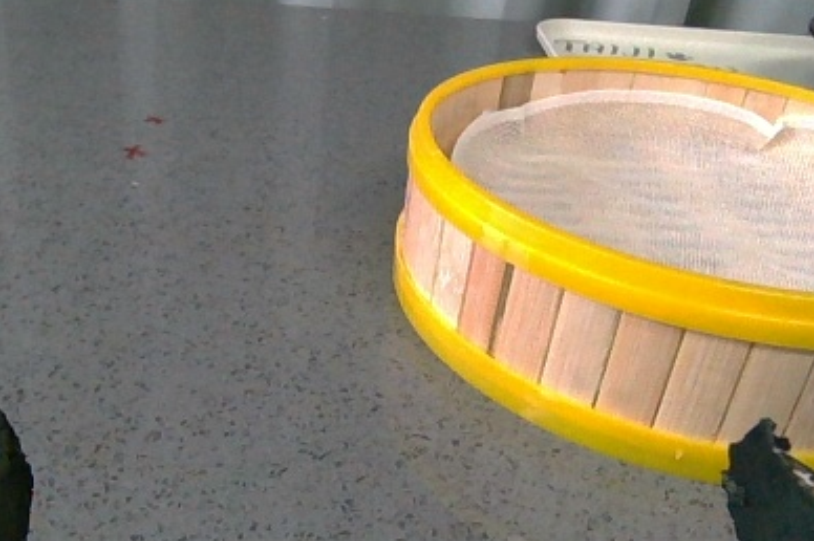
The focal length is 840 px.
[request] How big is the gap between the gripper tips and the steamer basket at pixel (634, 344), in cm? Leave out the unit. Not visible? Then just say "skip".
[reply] 16.7
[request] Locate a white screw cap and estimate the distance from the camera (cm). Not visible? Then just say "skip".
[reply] skip
